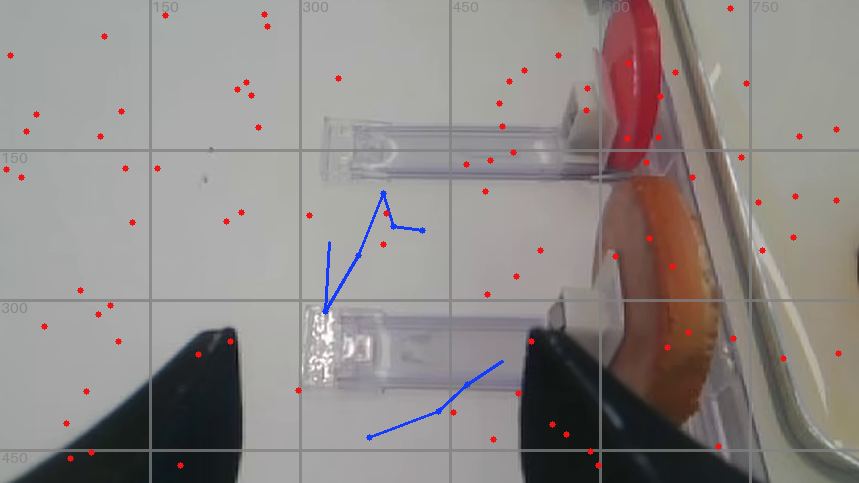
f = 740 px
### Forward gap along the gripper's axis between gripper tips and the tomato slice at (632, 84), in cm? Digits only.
22.5

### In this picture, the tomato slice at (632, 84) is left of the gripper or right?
right

